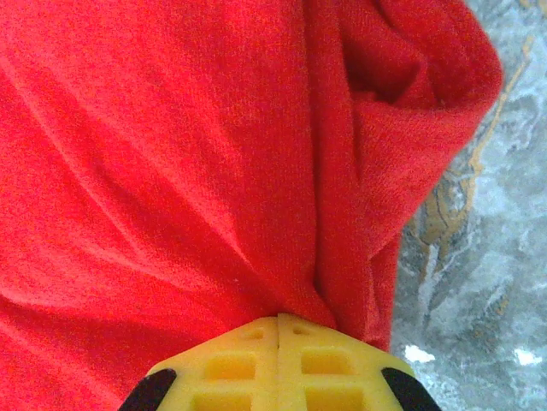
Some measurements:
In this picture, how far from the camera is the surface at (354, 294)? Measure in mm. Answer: 77 mm
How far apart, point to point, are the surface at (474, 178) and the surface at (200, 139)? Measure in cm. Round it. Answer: 7 cm
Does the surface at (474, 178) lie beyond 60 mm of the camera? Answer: yep
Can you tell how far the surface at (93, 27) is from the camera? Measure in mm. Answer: 90 mm
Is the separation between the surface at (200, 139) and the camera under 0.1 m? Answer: yep
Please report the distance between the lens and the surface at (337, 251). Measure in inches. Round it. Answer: 3 in
